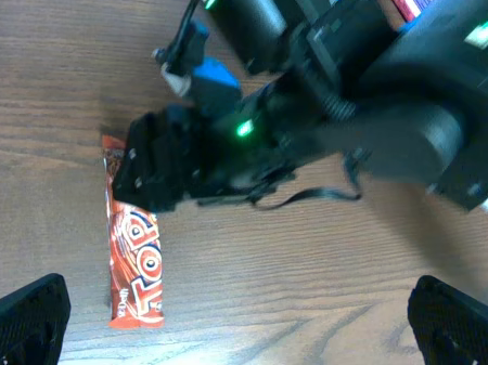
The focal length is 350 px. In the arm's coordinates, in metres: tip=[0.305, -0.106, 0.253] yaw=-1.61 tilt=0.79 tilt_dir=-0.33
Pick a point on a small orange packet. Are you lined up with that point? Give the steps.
Small orange packet: pixel (131, 222)
Going straight down, the gripper lands at: (158, 281)
Error right in the image: about -0.029 m
Error up in the image: about 0.052 m
Image right, in the arm's axes = (cos(yaw), sin(yaw)) = (cos(-1.61), sin(-1.61)) = (-0.039, -0.999)
Image up, in the arm's axes = (-sin(yaw), cos(yaw)) = (0.999, -0.039)
Move = error right * image right + error up * image up = -0.029 * (-0.039, -0.999) + 0.052 * (0.999, -0.039) = (0.053, 0.027) m
Goal = tip + move = (0.305, -0.106) + (0.053, 0.027) = (0.358, -0.079) m
Length of the move = sqrt(0.053^2 + 0.027^2) = 0.059 m
Lined up (within 0.02 m)? 0.059 >= 0.02, so no
